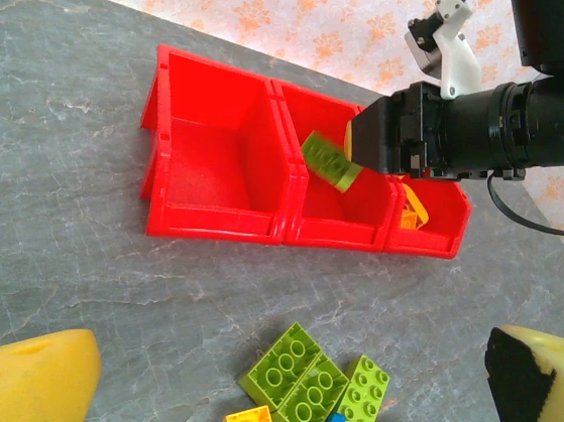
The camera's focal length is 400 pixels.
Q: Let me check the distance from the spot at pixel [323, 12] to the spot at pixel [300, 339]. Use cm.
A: about 50.9 cm
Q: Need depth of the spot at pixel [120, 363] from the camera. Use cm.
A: about 27.1 cm
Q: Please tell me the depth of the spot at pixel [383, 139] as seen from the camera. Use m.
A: about 0.301 m
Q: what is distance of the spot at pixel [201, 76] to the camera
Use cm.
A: about 39.4 cm
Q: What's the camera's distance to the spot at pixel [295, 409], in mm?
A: about 285 mm
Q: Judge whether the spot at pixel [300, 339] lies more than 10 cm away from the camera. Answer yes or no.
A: yes
